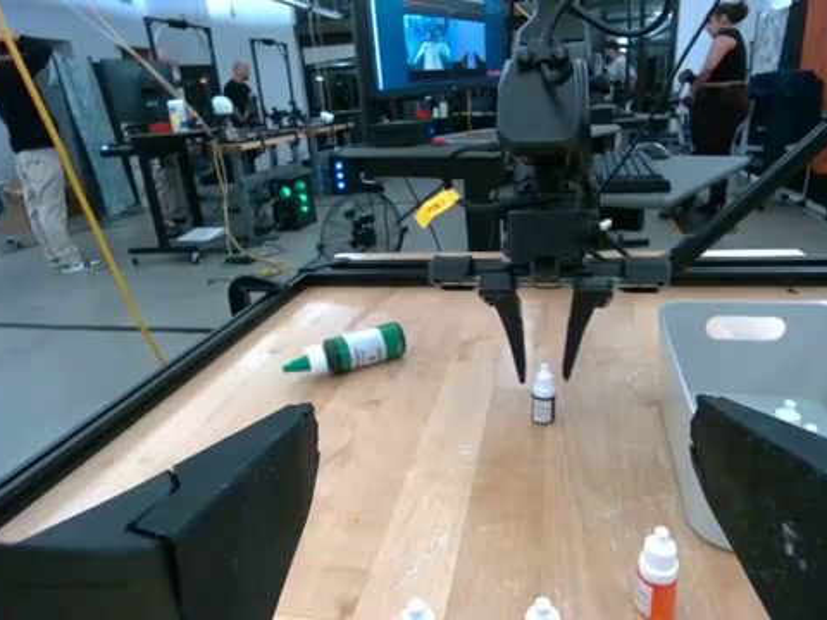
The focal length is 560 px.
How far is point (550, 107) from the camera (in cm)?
36.3
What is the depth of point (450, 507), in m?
0.359
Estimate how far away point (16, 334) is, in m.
3.106
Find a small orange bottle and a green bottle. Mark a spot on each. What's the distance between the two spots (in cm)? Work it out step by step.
Small orange bottle: pixel (657, 574), depth ≈ 26.0 cm
Green bottle: pixel (359, 350), depth ≈ 54.1 cm
Offset across the image ≈ 20.4 cm
Depth offset = 54.1 − 26.0 = 28.1 cm
Distance = √(offset across the image² + depth offset²) = √(20.4² + 28.1²) = 34.7 cm
